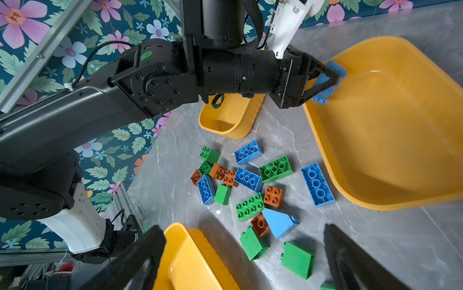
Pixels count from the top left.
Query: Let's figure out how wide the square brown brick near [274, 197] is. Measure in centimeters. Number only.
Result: 3.4
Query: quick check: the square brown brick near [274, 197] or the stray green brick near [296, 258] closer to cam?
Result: stray green brick
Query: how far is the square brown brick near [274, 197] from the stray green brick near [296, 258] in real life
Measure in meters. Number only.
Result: 0.092
